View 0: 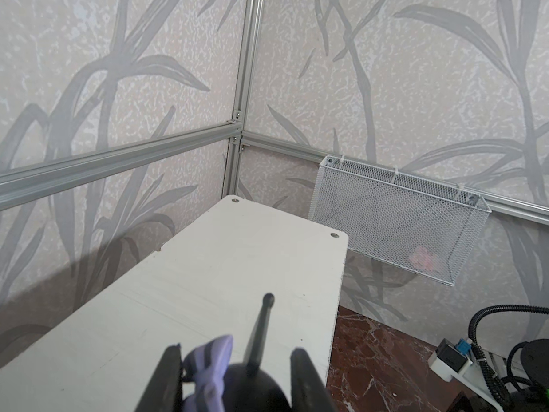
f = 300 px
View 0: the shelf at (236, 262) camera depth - 335 mm
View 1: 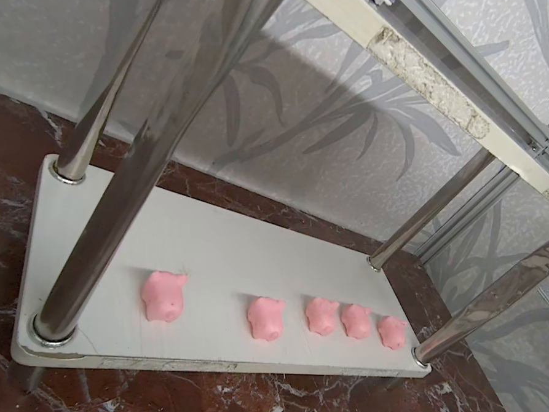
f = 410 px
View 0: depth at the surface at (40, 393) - 175 mm
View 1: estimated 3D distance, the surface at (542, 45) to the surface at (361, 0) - 731 mm
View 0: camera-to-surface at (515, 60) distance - 627 mm
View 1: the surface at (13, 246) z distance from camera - 412 mm
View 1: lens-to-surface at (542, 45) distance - 717 mm
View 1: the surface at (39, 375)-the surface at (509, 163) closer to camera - The surface at (509, 163)
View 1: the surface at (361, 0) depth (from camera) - 179 mm
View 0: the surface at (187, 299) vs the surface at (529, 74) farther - The surface at (529, 74)
